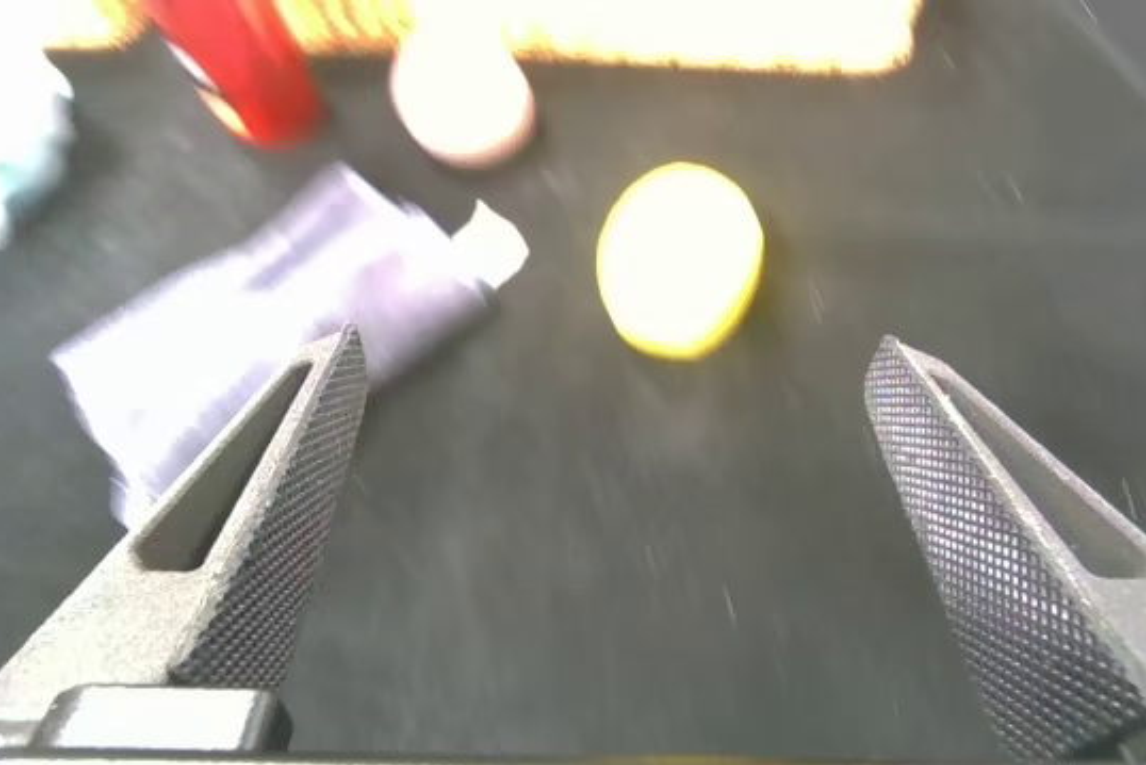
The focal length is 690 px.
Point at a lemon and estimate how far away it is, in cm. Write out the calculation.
Position in the image: (680, 263)
Edges: (600, 228), (754, 292)
Apparent size = sqrt((754 - 600)^2 + (292 - 228)^2) = 167 px
Actual size: about 6.8 cm
Distance from the camera = focal length * actual size / apparent size = 690 * 6.8 / 167 = 28.1 cm
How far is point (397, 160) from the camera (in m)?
0.371
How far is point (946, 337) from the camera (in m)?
0.305
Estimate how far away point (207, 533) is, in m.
0.088
